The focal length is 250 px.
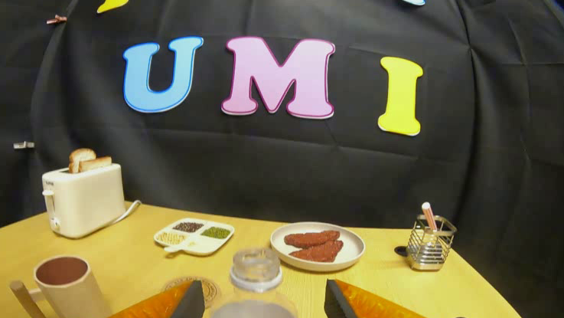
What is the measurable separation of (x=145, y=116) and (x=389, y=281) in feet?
2.849

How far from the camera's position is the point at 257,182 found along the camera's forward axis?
753mm

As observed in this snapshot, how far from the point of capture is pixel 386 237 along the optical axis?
565mm

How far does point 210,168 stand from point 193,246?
1.174 feet

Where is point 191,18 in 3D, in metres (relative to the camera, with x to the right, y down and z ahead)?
(-0.314, -0.597, 0.731)

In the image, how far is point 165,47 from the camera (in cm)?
73.9

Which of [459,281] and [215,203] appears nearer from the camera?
[459,281]

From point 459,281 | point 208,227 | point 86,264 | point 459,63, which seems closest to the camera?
point 86,264

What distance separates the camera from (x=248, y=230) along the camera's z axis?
57.5cm

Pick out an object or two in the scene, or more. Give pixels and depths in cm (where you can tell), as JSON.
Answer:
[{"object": "round patterned coaster", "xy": [208, 289]}, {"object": "light wooden table", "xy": [461, 293], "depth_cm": 28.0}, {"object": "white divided tray", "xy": [196, 236], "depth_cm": 49.0}, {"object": "cream cup", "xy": [67, 289]}, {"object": "cream toaster", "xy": [83, 199], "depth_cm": 42.8}, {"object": "white plate", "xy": [318, 247], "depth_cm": 46.4}]

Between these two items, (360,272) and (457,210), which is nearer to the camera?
(360,272)

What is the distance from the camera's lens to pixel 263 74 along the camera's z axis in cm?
73.5

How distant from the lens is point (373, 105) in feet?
2.400

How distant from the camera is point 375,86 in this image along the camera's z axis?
0.729 metres

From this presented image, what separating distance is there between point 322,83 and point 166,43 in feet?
1.864

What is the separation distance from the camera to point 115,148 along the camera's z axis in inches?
30.04

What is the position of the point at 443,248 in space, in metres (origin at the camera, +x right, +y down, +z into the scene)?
(0.314, 0.186, 0.379)

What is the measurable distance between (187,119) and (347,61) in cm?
55.2
